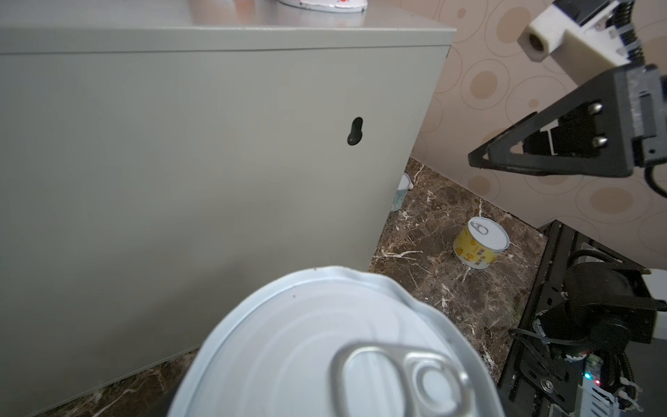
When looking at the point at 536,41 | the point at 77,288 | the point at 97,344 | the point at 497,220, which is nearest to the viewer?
the point at 77,288

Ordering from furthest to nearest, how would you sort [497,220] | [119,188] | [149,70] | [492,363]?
[497,220]
[492,363]
[119,188]
[149,70]

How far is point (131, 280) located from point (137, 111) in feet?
0.48

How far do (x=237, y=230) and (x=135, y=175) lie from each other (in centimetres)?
8.7

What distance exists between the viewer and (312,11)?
16.9 centimetres

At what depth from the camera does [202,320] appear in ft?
0.95

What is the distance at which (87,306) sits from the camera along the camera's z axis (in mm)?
197

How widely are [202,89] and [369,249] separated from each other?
0.936 ft

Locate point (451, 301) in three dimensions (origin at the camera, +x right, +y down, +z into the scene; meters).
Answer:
(0.206, 0.152, 0.415)

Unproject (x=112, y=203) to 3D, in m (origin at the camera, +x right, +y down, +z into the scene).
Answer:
(-0.145, -0.003, 0.154)

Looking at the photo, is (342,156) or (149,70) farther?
(342,156)

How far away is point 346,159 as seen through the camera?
0.705ft

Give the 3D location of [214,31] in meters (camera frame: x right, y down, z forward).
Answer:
(-0.060, -0.083, 0.118)

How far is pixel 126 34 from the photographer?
0.11m

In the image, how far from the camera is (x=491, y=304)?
0.42m

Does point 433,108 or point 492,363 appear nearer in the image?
point 492,363

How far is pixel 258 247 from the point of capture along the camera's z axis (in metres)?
0.24

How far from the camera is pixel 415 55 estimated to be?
0.18 metres

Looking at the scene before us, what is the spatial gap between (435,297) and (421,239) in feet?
0.39

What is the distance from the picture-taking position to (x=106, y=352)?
0.25m

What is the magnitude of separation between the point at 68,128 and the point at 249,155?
0.09 meters

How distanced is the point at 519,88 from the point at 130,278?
737 millimetres
